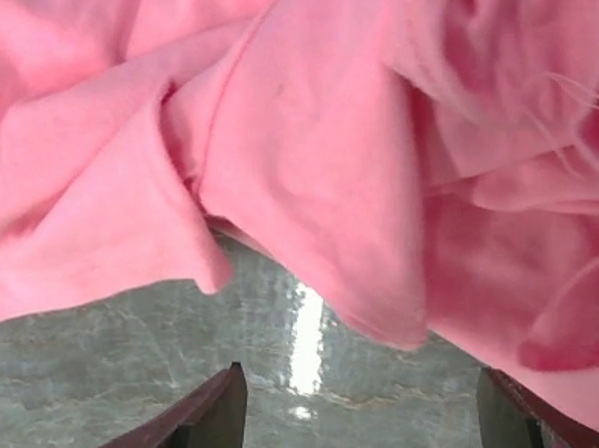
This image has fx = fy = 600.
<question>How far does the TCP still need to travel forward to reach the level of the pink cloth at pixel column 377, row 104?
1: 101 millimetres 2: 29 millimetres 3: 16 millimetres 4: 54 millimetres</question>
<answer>4</answer>
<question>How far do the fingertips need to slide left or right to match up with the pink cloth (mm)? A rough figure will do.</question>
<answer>4 millimetres to the right</answer>
